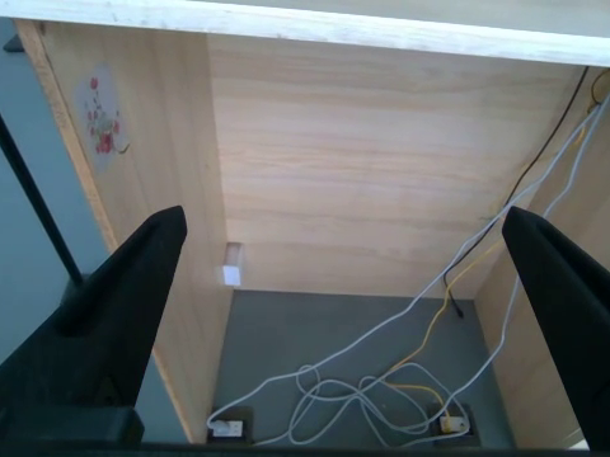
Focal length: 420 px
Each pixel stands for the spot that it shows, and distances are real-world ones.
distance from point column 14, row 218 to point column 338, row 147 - 116.5 cm.
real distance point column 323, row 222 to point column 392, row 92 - 37.9 cm.
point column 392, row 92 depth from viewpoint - 83.8 cm.
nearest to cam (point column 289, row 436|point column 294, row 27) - Point column 294, row 27.
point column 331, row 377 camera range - 112.9 cm.
